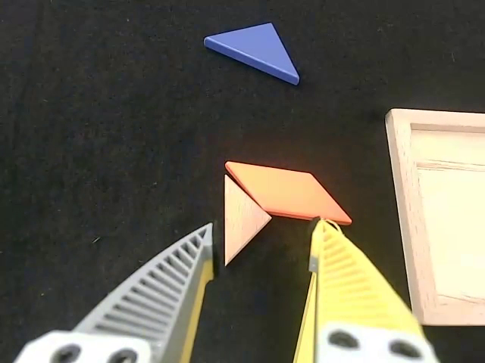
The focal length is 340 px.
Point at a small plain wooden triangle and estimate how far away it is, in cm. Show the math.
Location: (241, 219)
Edges: (224, 220), (269, 220)
Apparent size = 269 - 224 = 45 px
Physical size ~ 2.3 cm
Depth = focal length * physical size / apparent size = 340 * 2.3 / 45 = 17.4 cm
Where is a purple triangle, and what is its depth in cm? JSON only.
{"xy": [257, 49], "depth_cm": 22.4}
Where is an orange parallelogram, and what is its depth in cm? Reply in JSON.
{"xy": [288, 191], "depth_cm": 18.9}
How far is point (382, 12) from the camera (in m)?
0.247
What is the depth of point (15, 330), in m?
0.161
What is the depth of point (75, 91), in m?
0.206
